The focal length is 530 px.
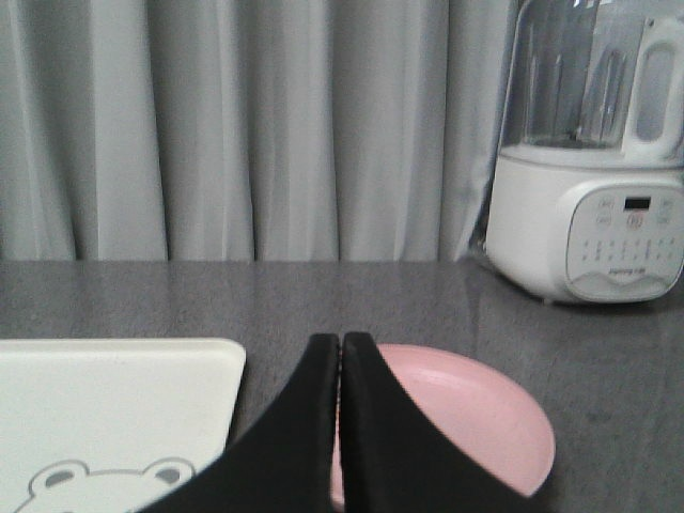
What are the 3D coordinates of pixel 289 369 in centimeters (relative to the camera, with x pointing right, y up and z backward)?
(-4.9, -12.1, -49.4)

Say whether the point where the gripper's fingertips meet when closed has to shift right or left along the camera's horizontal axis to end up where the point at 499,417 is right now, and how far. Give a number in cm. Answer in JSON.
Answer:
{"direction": "right", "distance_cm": 12.1}

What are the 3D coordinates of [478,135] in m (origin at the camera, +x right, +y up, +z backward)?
(0.200, 0.154, -0.776)

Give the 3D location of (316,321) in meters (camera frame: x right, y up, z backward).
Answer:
(-0.027, -0.092, -0.597)

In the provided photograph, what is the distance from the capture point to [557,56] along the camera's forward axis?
0.748 meters

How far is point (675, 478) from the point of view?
367 millimetres

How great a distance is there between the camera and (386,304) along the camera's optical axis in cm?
65.2

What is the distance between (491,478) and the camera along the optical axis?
0.066 metres

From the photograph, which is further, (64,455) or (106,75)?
(106,75)

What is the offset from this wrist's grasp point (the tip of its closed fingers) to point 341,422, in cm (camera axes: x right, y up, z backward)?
(0.0, -0.3, 2.4)

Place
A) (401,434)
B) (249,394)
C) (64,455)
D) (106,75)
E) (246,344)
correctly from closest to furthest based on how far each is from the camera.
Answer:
(401,434) → (64,455) → (249,394) → (246,344) → (106,75)

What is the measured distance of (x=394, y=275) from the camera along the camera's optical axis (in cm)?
75.1

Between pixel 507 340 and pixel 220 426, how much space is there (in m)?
0.317

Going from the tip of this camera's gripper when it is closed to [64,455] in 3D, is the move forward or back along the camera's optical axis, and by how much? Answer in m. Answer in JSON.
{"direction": "forward", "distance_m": 0.248}

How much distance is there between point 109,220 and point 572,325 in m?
0.632

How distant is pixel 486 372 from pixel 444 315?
0.586 ft

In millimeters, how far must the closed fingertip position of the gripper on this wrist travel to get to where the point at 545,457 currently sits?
284

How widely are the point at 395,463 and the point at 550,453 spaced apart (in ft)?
1.065

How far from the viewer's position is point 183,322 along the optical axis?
0.588m

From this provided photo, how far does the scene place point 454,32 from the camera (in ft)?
2.427

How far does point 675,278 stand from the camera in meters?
0.628

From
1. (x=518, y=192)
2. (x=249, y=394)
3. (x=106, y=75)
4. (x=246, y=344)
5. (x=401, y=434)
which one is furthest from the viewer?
(x=106, y=75)

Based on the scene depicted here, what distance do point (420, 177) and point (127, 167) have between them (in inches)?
16.44

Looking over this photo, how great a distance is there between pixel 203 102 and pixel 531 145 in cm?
44.8

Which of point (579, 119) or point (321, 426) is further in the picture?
point (579, 119)

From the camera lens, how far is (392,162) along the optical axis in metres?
0.785

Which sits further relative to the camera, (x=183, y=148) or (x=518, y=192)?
(x=183, y=148)
